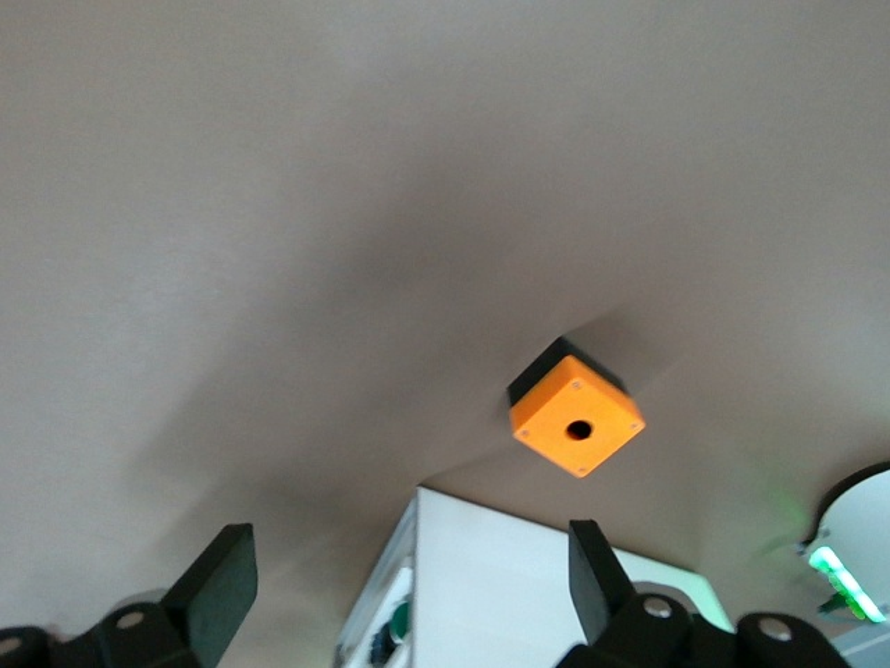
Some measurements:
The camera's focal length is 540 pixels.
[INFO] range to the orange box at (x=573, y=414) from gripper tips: 10.7 inches
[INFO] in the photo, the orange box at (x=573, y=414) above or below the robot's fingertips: above
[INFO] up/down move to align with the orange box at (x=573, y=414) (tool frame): 1.1 inches down
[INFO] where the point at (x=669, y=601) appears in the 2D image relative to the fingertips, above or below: below
